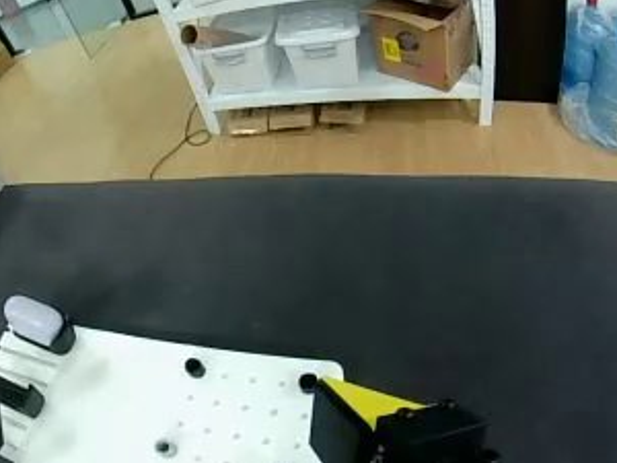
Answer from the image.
* **the point at [237, 77] vs the point at [295, 315] nearer camera:** The point at [295, 315]
* **the point at [151, 161] vs the point at [173, 66] nearer camera:** The point at [151, 161]
* **the point at [332, 412] vs the point at [342, 105] nearer camera:** The point at [332, 412]
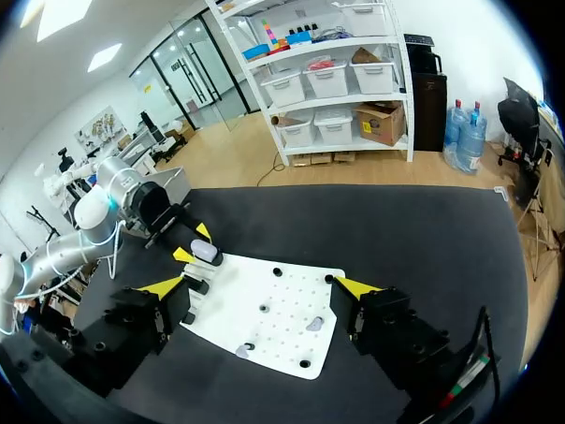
* **the point at [345, 69] vs the point at [219, 338] nearer camera:** The point at [219, 338]
* **the point at [224, 157] vs the point at [271, 244] nearer camera:** The point at [271, 244]
* **the point at [209, 156] vs the point at [202, 195] nearer camera:** The point at [202, 195]
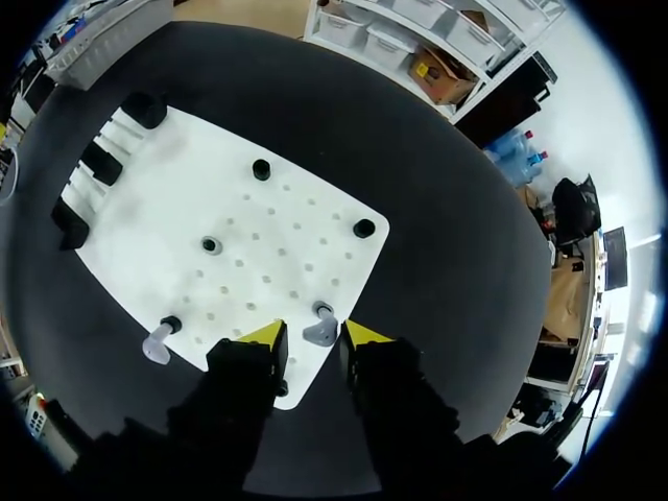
* **the point at [301, 187] vs the point at [220, 346] nearer camera:** The point at [220, 346]
* **the point at [303, 210] vs the point at [314, 74] nearer camera:** The point at [303, 210]
* **the point at [474, 241] vs the point at [301, 193] nearer camera:** The point at [301, 193]
